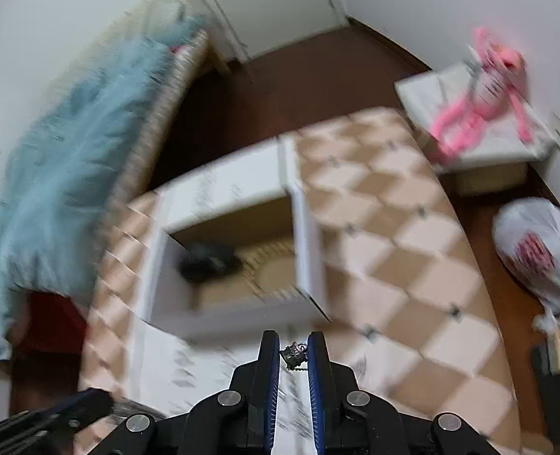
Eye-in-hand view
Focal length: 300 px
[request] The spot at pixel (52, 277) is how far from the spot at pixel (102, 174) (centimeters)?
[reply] Roughly 28.2cm
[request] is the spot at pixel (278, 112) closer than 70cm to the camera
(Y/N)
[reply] N
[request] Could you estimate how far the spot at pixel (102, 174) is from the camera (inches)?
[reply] Roughly 24.8in
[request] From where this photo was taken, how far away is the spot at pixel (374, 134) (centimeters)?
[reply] Roughly 41.1cm
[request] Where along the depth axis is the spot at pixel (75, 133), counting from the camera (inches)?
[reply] Roughly 38.5in
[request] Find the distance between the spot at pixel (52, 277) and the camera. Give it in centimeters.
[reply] Roughly 45.6cm
